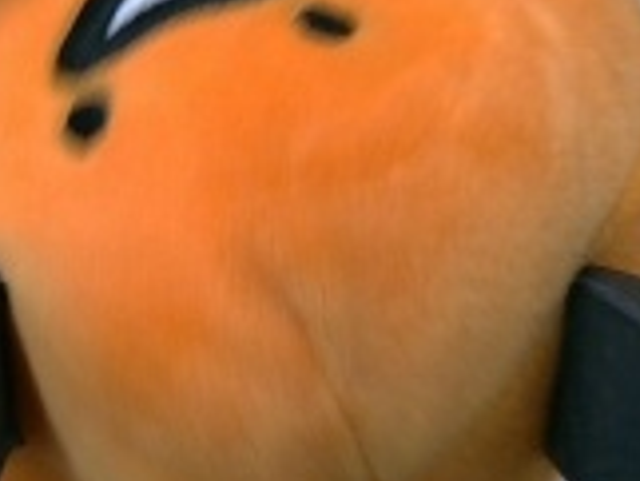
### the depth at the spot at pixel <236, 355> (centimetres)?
8.1

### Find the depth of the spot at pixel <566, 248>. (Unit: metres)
0.092

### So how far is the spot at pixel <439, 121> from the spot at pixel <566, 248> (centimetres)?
2.0

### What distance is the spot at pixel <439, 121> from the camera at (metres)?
0.085

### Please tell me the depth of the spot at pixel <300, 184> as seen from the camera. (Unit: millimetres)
83

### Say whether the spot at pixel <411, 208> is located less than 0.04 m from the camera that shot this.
no

